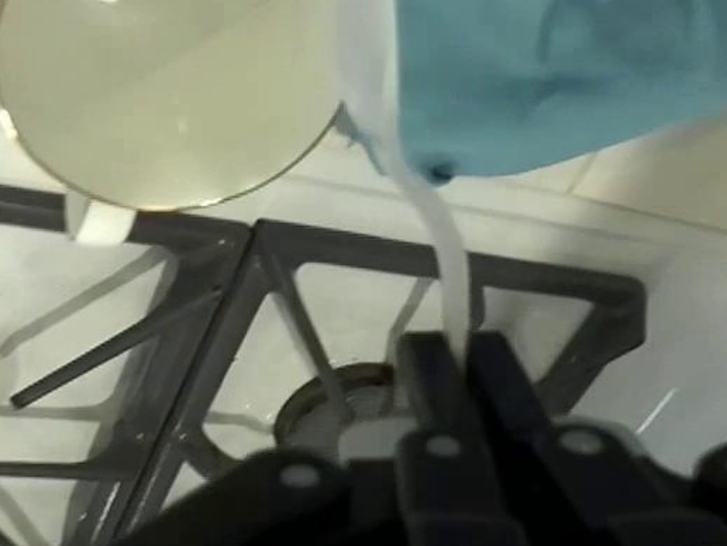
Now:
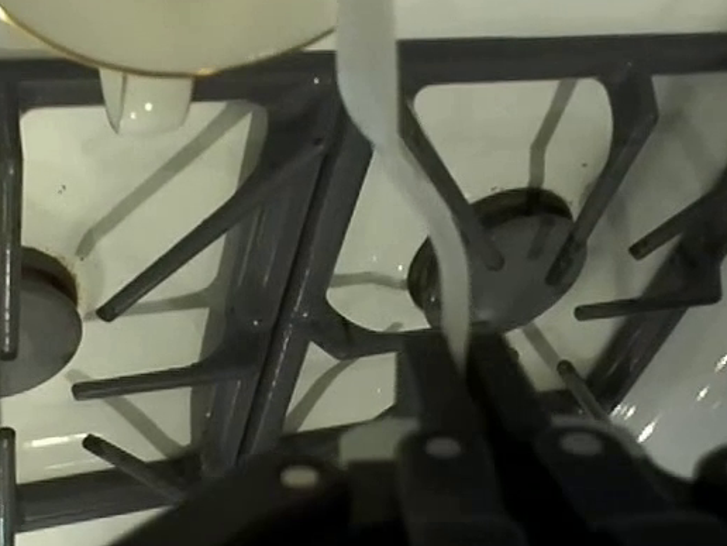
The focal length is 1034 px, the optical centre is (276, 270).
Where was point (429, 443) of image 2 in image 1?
on the gripper
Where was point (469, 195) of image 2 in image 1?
[333, 361]
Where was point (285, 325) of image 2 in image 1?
[164, 442]
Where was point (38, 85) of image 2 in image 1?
[4, 206]
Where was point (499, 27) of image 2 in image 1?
[369, 226]
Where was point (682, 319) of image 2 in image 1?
hidden
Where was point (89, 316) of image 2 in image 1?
out of view
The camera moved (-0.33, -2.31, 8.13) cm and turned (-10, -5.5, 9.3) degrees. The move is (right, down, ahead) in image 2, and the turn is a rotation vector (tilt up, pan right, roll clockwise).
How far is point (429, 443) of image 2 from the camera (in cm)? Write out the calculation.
Same point in image 1: it moves with the camera, so can't triangulate
Depth by eye ≈ 12.9 cm
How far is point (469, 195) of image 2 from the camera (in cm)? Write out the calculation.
Same point in image 1: (333, 361)
Lens distortion: small
With the camera's turn undone = (333, 361) rotated by (10, 5.5, -9.3) degrees = (433, 162)
Parallax in x = 433 - 469 = -36 px
Pixels from centre = 433 - 276 = 157 px
Depth = (focal length × move right - pixels from centre × move ahead) / parallax = (1034 × (-0.33) - 157 × 8.13) / (-36) = (-341.22 - 1276.41) / (-36) = -1617.63 / (-36) = 44.9 cm
